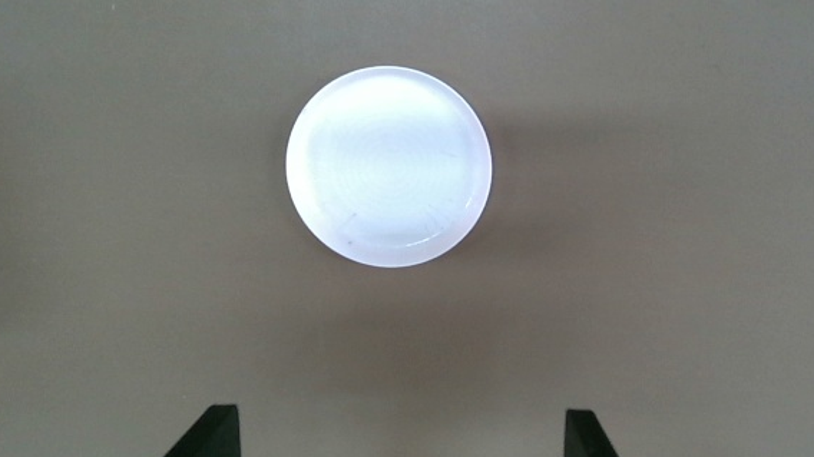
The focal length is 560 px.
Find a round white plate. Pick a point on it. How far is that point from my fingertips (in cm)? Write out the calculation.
Where the fingertips would meet: pixel (407, 422), depth ~ 16.4 cm
Round white plate: pixel (387, 146), depth ~ 50.6 cm
Ahead = object depth - fingertip depth = 50.6 - 16.4 = 34.2 cm
Right of the fingertips ~ -4.0 cm
Down from the fingertips ~ -12.7 cm
Total distance = sqrt(ahead**2 + right**2 + down**2) = sqrt(34.2**2 + (-4.0)**2 + (-12.7)**2) = 36.7 cm
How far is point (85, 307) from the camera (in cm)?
55.1
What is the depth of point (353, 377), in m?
0.58
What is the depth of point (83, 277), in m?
0.54
